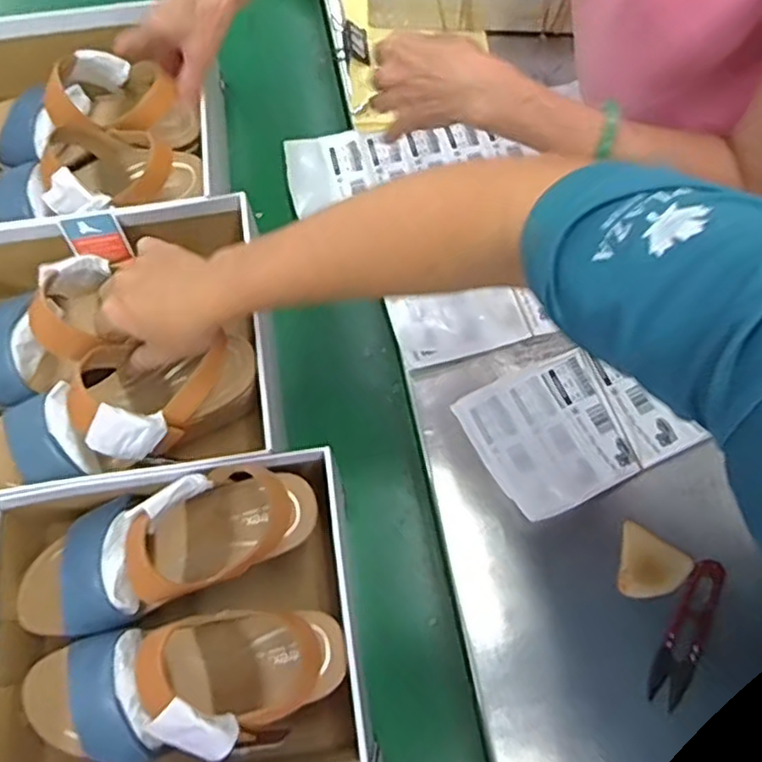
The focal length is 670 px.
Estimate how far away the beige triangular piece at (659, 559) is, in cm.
55.1
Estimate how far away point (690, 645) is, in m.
0.529
